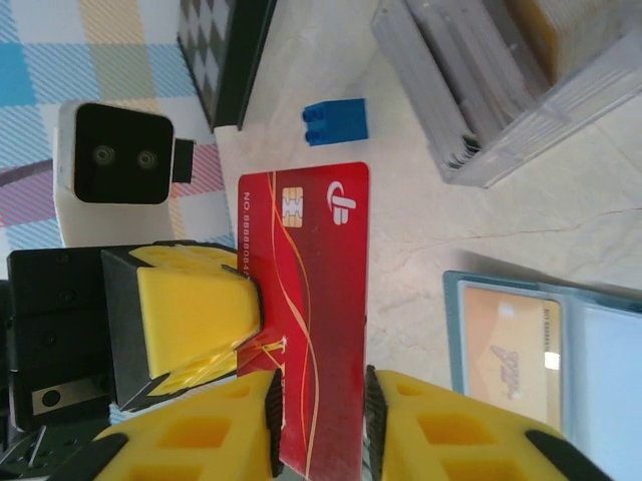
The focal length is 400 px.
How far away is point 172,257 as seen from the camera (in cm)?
14.3

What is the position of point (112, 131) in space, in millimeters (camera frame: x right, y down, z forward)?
(-85, -46, 164)

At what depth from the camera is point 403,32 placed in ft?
0.609

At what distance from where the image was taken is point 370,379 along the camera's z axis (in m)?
0.086

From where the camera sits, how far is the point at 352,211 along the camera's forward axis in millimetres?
91

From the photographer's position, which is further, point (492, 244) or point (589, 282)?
point (492, 244)

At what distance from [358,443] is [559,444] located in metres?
0.048

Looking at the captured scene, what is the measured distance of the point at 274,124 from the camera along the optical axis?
0.464 meters

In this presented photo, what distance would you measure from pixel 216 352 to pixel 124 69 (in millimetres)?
681

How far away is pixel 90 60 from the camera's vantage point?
2.053 feet

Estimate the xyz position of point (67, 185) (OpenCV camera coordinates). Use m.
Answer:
(-0.102, -0.023, 0.160)

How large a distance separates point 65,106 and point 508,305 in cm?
23.8

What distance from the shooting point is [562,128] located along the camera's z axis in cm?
17.6

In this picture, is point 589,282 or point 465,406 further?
point 589,282

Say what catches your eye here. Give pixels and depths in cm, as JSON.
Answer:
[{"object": "thin red plastic credit card", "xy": [306, 261], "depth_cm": 10.4}, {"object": "small light-grey slotted card holder", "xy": [471, 110], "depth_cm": 16.5}]

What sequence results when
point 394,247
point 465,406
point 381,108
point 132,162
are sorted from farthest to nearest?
point 394,247
point 381,108
point 132,162
point 465,406

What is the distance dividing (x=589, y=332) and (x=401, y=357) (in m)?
0.173

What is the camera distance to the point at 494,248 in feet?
0.778
